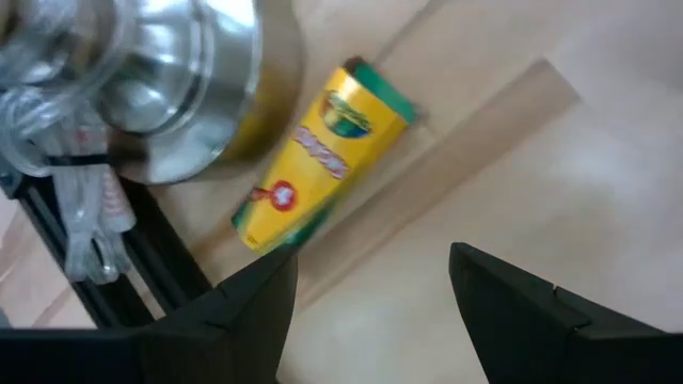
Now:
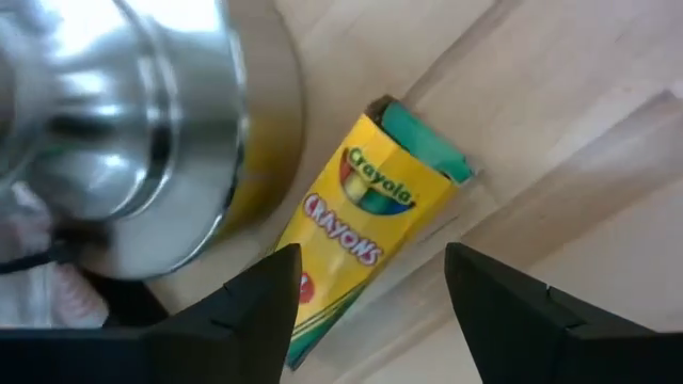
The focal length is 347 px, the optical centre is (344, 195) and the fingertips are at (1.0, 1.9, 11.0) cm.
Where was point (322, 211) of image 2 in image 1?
[307, 136]
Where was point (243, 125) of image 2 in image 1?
[250, 89]
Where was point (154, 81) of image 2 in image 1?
[199, 43]
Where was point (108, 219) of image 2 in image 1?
[146, 136]
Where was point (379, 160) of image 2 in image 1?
[349, 97]
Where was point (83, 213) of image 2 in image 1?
[130, 128]
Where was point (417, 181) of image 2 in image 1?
[374, 112]
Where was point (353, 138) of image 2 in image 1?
[332, 83]
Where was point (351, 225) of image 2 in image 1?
[326, 145]
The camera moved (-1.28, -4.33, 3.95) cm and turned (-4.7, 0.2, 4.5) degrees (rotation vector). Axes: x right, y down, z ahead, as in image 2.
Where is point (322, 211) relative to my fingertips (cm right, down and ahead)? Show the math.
Match in image 1: (307, 136)
Lens distortion: small
With the camera's turn undone = (307, 136) rotated by (4.7, -0.2, -4.5) degrees = (299, 109)
Parallax in y = 109 - 211 = -102 px
Pixels from centre = 109 - 195 = -86 px
Depth = (focal length * move down - pixels from centre * move ahead) / parallax = (347 * (-4.33) - (-86) * 3.95) / (-102) = (-1502.51 - (-339.7)) / (-102) = -1162.81 / (-102) = 11.4 cm
Right of the camera = (x - centre x) * depth / focal length = (322 - 344) * 11.4 / 347 = -0.7 cm
Down from the camera = (y - centre y) * depth / focal length = (211 - 195) * 11.4 / 347 = 0.5 cm
From the fingertips = (right, down, depth) - fingertips = (-0.7, 0.5, 11.4) - (1.0, 1.9, 11.0) = (-1.7, -1.4, 0.4) cm
Is that point where the fingertips would close? maybe
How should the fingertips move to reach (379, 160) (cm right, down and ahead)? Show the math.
Match in image 1: (349, 97)
Lens distortion: small
With the camera's turn undone = (349, 97) rotated by (4.7, -0.2, -4.5) degrees = (339, 65)
Parallax in y = 65 - 160 = -95 px
Pixels from centre = 65 - 195 = -130 px
Depth = (focal length * move down - pixels from centre * move ahead) / parallax = (347 * (-4.33) - (-130) * 3.95) / (-95) = (-1502.51 - (-513.5)) / (-95) = -989.01 / (-95) = 10.4 cm
Right of the camera = (x - centre x) * depth / focal length = (379 - 344) * 10.4 / 347 = 1.0 cm
Down from the camera = (y - centre y) * depth / focal length = (160 - 195) * 10.4 / 347 = -1.0 cm
From the fingertips = (right, down, depth) - fingertips = (1.0, -1.0, 10.4) - (1.0, 1.9, 11.0) = (0.0, -2.9, -0.6) cm
Is that point where the fingertips would close? no
